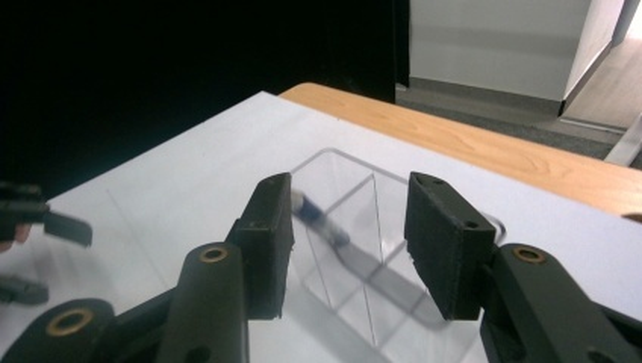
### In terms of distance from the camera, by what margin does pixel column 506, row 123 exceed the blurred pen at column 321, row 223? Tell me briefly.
It's 51.4 inches farther away.

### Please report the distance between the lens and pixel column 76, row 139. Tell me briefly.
It's about 34.7 inches away.

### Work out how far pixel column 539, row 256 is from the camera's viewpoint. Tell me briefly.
Somewhere near 2.6 inches.

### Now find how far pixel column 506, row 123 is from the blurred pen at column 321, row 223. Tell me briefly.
roughly 62.4 inches

